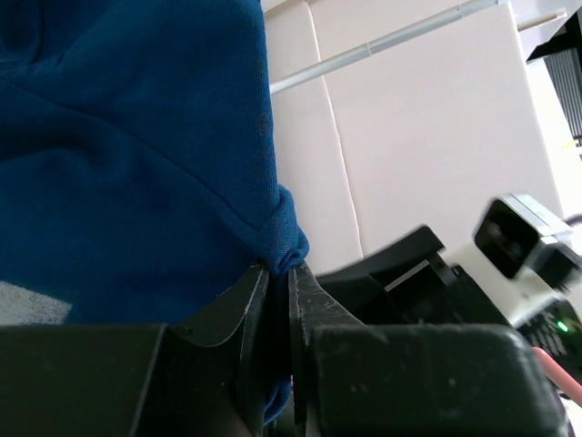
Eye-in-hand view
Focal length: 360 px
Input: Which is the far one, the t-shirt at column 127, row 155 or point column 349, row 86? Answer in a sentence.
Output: I'd go with point column 349, row 86.
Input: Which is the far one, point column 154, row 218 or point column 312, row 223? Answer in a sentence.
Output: I'd go with point column 312, row 223.
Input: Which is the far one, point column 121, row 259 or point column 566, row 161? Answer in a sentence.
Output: I'd go with point column 566, row 161.
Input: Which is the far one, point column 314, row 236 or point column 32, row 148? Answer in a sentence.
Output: I'd go with point column 314, row 236.
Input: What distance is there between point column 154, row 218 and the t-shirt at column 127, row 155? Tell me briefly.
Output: roughly 32mm
